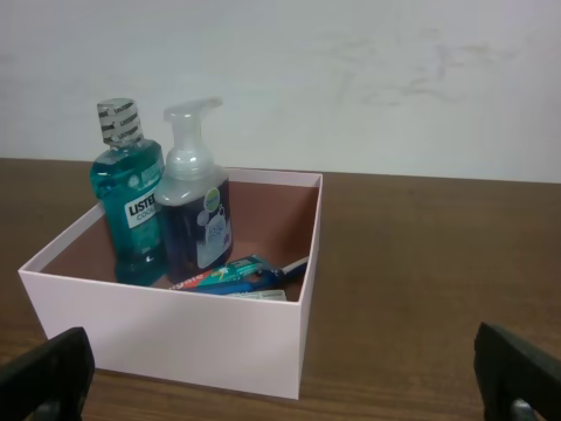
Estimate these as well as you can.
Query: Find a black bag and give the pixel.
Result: This photo doesn't show any black bag.
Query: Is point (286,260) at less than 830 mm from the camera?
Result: yes
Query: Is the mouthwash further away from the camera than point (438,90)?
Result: no
